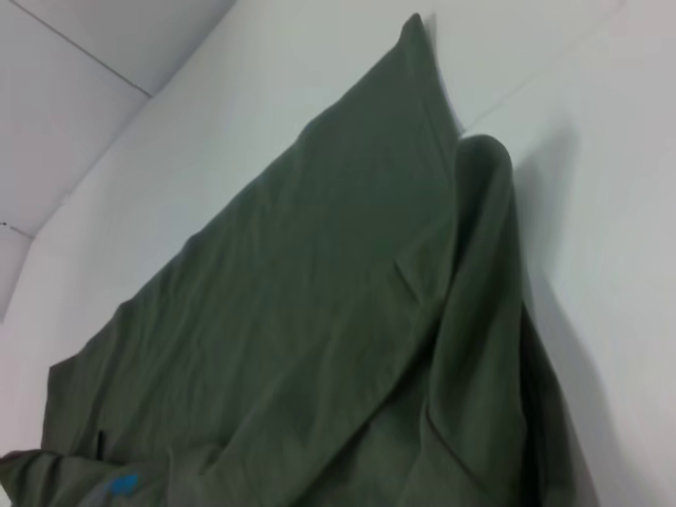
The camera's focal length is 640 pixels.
What is the depth value of the point at (407,205)?
That's 370 mm.
For this image, determine the depth of the point at (58,387).
About 679 mm from the camera.
In the actual world, the point at (184,33) is how far from the point at (407,205)?
Somewhere around 687 mm.
Compute the norm of the vector from the point at (169,357) to the point at (544,432).
I'd say 352 mm.
Using depth, how far is the point at (601,199) from the point at (85,438)?
Just about 478 mm.
What's the depth of the point at (601,199) in this frame?
Estimated at 270 mm.
From this vantage point, how far off is the point at (169,357)?
The camera is 516 mm from the point at (169,357).
Need depth of the point at (85,438) from the camera.
About 561 mm from the camera.
